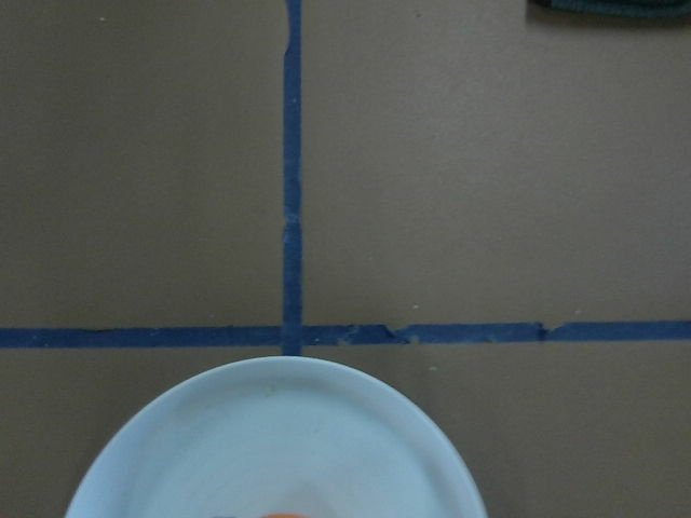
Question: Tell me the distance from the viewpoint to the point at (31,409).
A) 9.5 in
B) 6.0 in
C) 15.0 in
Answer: A

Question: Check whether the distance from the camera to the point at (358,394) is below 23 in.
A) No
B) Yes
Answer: B

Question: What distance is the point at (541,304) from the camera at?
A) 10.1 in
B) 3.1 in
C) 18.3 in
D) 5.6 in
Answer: A

